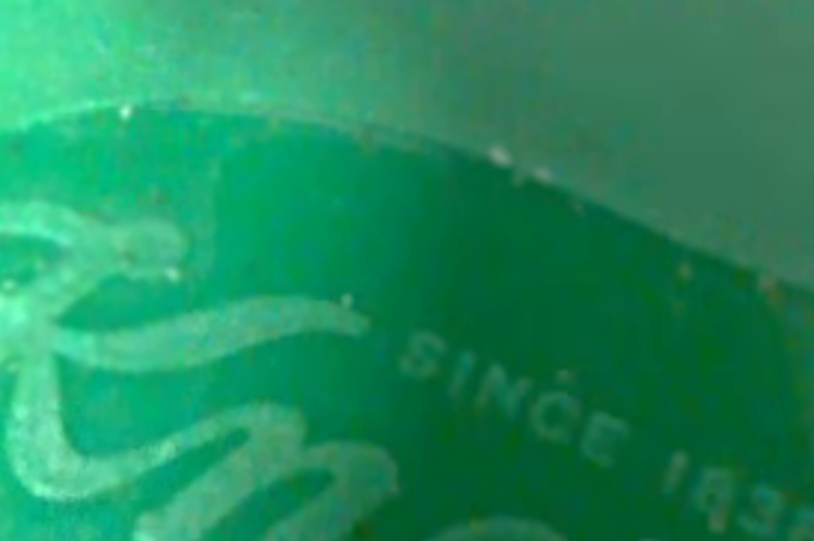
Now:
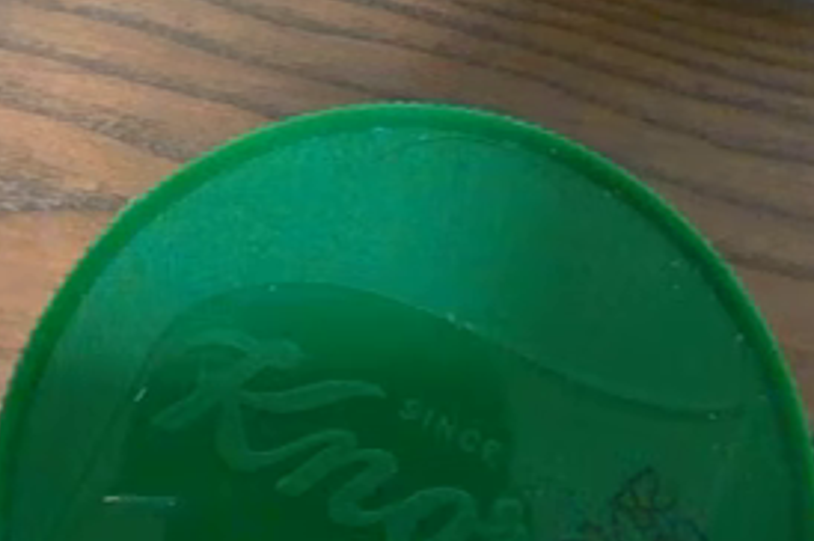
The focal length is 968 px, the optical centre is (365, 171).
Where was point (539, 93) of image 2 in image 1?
out of view
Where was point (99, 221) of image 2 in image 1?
hidden
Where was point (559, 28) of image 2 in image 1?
out of view
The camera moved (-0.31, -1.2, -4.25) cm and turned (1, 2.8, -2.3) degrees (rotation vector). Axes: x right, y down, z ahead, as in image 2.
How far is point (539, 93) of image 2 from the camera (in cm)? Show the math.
In image 1: out of view, so can't triangulate
Depth ≈ 17.4 cm
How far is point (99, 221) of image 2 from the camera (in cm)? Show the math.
In image 1: hidden, so can't triangulate
Depth ≈ 16.4 cm
